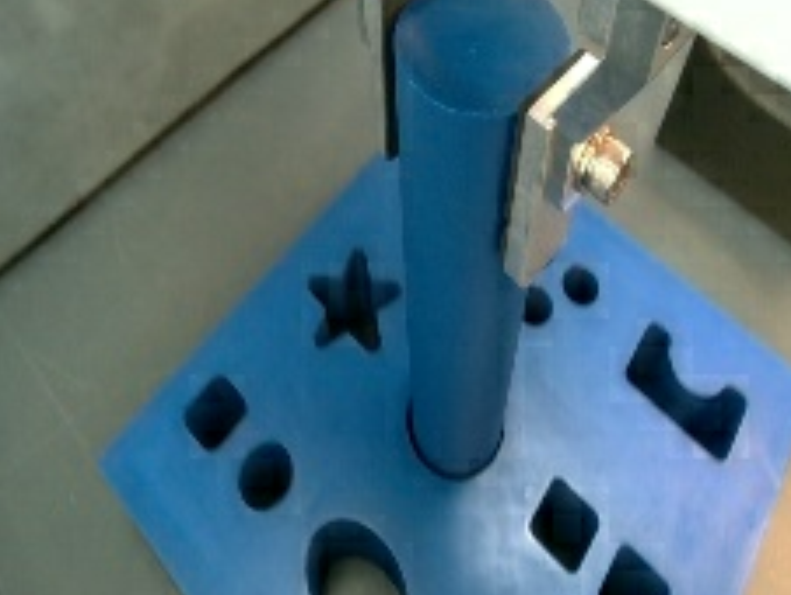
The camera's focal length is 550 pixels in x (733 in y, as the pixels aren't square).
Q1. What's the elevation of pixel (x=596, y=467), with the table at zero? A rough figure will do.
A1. around 5 cm

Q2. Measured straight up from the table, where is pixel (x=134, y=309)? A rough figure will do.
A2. around 0 cm

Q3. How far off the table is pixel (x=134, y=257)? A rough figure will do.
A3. around 0 cm

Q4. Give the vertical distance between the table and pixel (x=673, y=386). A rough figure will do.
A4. around 4 cm

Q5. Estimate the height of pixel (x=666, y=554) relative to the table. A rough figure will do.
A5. around 5 cm

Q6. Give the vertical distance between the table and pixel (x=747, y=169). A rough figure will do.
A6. around 2 cm

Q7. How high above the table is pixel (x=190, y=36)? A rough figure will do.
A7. around 3 cm

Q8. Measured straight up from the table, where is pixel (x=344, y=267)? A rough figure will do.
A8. around 5 cm

